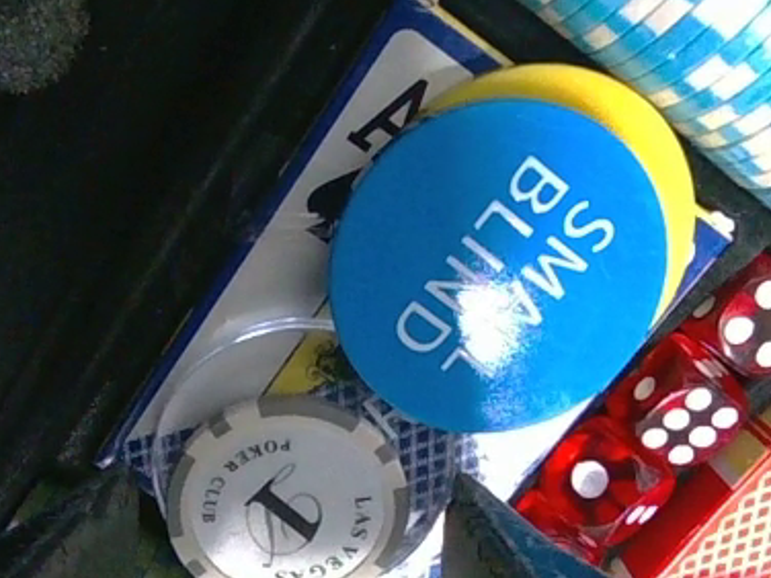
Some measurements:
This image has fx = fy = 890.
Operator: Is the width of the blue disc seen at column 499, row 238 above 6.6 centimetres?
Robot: Nope
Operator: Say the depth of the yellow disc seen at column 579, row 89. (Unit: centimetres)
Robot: 12.4 centimetres
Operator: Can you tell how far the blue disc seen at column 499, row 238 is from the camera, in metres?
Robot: 0.126 metres
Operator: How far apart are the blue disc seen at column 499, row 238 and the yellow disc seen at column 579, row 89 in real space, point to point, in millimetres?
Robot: 24 millimetres
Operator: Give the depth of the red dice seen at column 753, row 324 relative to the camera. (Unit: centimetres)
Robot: 14.6 centimetres
